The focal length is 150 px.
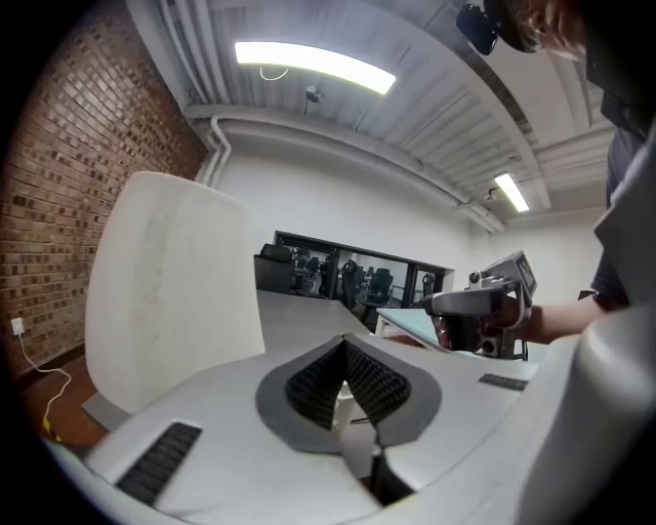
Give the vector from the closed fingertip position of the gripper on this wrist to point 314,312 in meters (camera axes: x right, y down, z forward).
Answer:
(-0.167, 0.285, 0.800)

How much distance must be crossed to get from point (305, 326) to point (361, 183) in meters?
2.210

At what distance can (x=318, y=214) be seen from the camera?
6.730 ft

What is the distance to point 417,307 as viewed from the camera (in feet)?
9.475

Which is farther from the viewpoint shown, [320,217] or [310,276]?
[310,276]

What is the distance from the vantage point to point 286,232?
1923 mm

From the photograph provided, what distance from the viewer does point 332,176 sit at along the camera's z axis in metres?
2.120

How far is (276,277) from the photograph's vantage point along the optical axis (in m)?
1.657

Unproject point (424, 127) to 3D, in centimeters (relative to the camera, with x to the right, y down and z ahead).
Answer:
(108.7, -167.0, 148.3)

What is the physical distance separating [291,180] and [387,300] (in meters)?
2.589

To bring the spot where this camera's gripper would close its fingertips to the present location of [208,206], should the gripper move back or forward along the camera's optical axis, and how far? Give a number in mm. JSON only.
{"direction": "back", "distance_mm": 24}

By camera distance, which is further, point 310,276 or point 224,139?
point 310,276

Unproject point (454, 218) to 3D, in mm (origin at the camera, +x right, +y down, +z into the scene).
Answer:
(2517, -845, 2901)

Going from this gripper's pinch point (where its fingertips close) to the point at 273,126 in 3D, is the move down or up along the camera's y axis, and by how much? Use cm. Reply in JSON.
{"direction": "up", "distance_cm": 154.7}

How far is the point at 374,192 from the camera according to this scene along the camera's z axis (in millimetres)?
2312

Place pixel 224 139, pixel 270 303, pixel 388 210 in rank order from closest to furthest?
pixel 270 303 < pixel 224 139 < pixel 388 210

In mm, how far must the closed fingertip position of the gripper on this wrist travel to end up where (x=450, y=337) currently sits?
179

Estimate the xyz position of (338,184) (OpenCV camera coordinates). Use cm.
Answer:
(-2.1, -107.8, 214.5)

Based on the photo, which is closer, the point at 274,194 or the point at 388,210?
the point at 274,194

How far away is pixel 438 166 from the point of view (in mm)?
2122

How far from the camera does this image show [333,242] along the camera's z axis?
6.945 ft

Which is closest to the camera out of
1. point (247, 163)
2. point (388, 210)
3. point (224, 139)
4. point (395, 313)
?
point (395, 313)

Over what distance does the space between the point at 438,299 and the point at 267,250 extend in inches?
68.35

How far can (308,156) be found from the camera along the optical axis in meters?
2.019

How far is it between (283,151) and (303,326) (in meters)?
2.338

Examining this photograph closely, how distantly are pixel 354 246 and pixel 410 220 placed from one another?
1161 mm

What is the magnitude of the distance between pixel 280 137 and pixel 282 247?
1.302m
